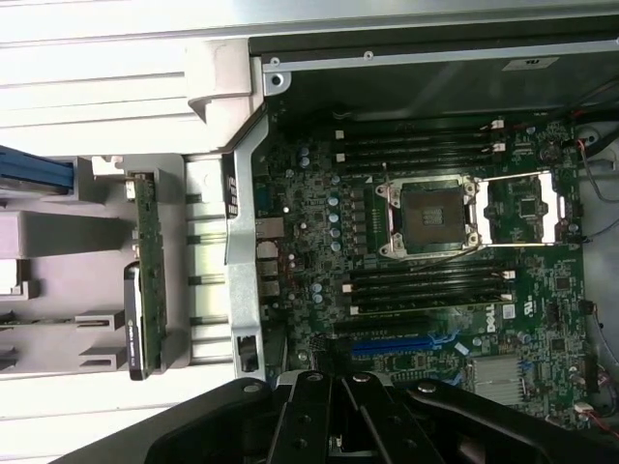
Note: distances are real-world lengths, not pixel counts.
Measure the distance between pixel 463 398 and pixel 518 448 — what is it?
0.018 m

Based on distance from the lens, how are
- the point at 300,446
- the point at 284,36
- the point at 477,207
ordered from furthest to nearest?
the point at 477,207 → the point at 284,36 → the point at 300,446

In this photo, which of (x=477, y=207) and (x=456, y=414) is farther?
(x=477, y=207)

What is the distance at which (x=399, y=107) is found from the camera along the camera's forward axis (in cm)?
32.6

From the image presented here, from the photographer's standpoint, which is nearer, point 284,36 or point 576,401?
point 284,36

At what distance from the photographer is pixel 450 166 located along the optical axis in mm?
350

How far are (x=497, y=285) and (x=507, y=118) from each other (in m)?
0.154

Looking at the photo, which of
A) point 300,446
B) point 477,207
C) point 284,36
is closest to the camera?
point 300,446

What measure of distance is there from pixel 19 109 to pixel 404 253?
0.394 m

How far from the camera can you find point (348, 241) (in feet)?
1.149

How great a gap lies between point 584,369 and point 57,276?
512 millimetres

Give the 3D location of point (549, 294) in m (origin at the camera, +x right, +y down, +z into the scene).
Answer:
(0.228, 0.055, 0.357)

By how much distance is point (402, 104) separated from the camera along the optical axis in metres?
0.315

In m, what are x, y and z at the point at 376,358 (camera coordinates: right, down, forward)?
(0.064, 0.113, 0.354)

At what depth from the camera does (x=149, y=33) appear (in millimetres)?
362

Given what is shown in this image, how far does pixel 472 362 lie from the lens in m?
0.353

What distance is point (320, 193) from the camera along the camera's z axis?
0.349m

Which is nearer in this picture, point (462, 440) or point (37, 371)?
point (462, 440)

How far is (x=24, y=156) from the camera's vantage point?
264 millimetres

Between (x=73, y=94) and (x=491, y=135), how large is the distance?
0.396 meters

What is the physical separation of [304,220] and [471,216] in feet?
0.502

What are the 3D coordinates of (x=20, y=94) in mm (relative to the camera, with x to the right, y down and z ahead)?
(-279, -138, 365)

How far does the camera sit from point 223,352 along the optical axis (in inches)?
14.61
